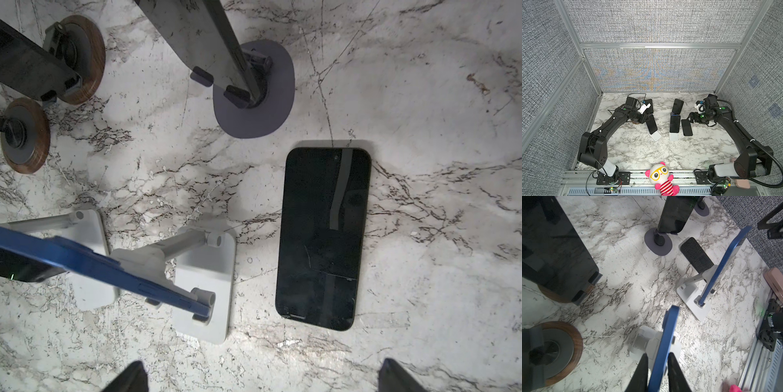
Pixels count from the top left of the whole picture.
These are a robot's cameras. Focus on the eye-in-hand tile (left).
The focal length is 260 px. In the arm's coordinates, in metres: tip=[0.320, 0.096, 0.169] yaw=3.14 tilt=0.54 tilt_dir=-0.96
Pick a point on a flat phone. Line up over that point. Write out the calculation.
Flat phone: pixel (323, 237)
Where the gripper would land: (310, 281)
Offset right in the picture: about 0.011 m
Offset up in the picture: about 0.036 m
Picture right, in the arm's axes = (cos(yaw), sin(yaw)) = (cos(3.14), sin(3.14)) = (-1.000, 0.002)
Picture up, in the arm's axes = (-sin(yaw), cos(yaw)) = (-0.002, -1.000)
Move = offset right * picture right + offset up * picture up = 0.011 * (-1.000, 0.002) + 0.036 * (-0.002, -1.000) = (-0.011, -0.036) m
New position = tip + move = (0.320, 0.096) + (-0.011, -0.036) = (0.309, 0.060) m
Length of the move = sqrt((-0.011)^2 + (-0.036)^2) = 0.038 m
Lined up already (within 0.02 m)? 0.038 >= 0.02, so no
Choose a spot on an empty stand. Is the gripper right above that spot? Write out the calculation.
Empty stand: pixel (22, 135)
Where the gripper would land: (310, 281)
Offset right in the picture: about -0.372 m
Offset up in the picture: about 0.153 m
Picture right, in the arm's axes = (cos(yaw), sin(yaw)) = (cos(3.14), sin(3.14)) = (-1.000, 0.002)
Picture up, in the arm's axes = (-sin(yaw), cos(yaw)) = (-0.002, -1.000)
Move = offset right * picture right + offset up * picture up = -0.372 * (-1.000, 0.002) + 0.153 * (-0.002, -1.000) = (0.372, -0.154) m
New position = tip + move = (0.320, 0.096) + (0.372, -0.154) = (0.692, -0.058) m
Length of the move = sqrt(0.372^2 + (-0.154)^2) = 0.403 m
Lined up (within 0.02 m)? 0.403 >= 0.02, so no
